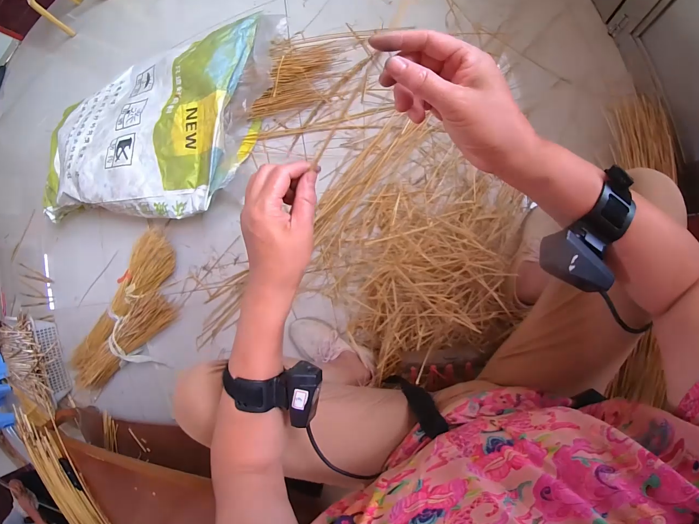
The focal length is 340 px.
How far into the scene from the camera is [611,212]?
0.626ft

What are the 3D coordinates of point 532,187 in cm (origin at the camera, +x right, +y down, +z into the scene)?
(13.7, -5.3, 21.8)

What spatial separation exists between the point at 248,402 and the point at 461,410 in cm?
25.2

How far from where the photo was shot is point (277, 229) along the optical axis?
283 mm

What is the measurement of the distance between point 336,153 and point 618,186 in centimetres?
62.4

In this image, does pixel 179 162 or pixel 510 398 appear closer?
pixel 510 398

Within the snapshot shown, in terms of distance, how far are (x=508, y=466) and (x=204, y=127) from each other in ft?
2.696

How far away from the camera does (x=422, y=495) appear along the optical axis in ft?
0.752

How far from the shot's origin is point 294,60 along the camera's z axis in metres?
0.725

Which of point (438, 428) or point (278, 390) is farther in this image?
point (438, 428)

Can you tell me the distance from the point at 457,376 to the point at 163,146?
83.0cm

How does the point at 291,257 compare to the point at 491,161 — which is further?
the point at 291,257

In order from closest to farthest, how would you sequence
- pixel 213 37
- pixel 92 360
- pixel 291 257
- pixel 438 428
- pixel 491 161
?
pixel 491 161, pixel 291 257, pixel 438 428, pixel 213 37, pixel 92 360

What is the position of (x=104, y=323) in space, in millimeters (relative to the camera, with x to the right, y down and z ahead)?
(-783, 215, 847)

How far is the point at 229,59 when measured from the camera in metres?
0.654

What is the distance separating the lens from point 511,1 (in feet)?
2.008

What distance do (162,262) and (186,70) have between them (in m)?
0.505

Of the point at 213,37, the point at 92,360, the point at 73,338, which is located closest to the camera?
the point at 213,37

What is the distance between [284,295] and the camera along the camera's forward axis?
298 millimetres

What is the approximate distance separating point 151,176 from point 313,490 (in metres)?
0.847

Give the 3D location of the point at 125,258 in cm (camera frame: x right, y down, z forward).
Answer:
(-74.9, 0.3, 93.4)

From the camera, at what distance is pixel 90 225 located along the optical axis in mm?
903

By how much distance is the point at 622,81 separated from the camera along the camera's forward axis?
542 millimetres
